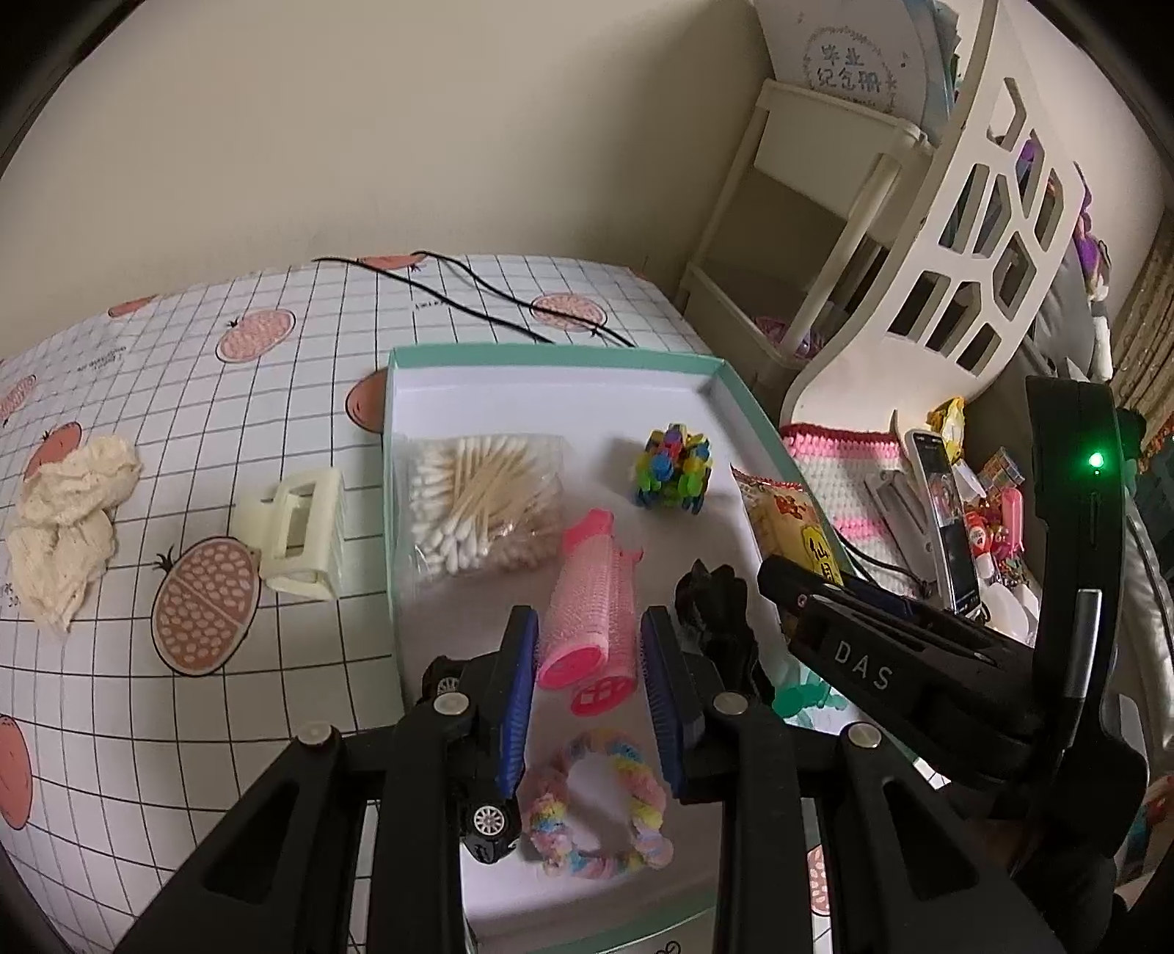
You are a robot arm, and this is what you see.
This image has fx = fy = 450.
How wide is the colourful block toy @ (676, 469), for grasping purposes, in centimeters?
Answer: Probably around 3.9 centimeters.
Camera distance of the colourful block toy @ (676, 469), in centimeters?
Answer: Roughly 22.7 centimeters.
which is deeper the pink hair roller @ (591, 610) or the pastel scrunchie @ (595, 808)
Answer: The pastel scrunchie is the more distant one.
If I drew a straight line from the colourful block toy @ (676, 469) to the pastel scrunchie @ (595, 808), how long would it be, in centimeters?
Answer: About 16.3 centimeters apart.
